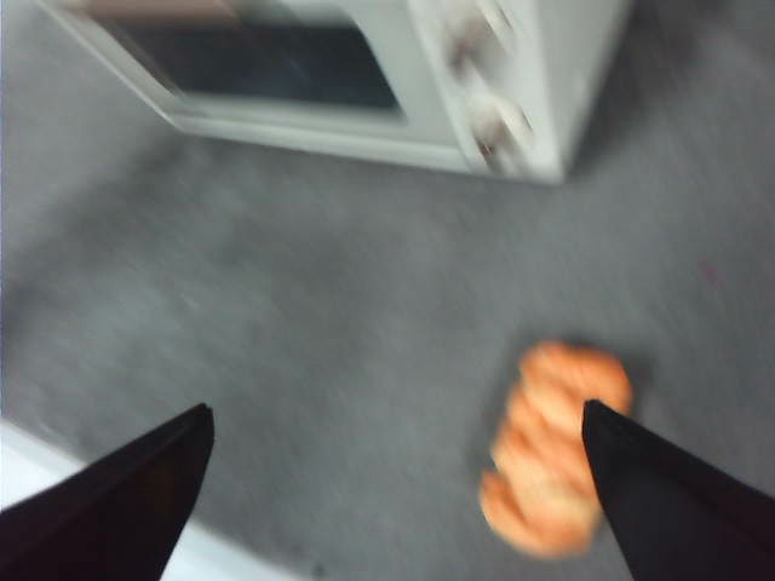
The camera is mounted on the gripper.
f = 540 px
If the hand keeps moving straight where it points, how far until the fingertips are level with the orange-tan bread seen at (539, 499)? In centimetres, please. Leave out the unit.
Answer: 10.5
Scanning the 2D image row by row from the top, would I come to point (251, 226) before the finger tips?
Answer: yes
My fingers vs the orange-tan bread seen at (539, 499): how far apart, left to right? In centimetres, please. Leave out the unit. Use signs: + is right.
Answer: +6.8
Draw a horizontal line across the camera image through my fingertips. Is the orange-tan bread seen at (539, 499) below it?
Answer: yes
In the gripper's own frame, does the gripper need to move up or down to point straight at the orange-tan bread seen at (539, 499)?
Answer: down
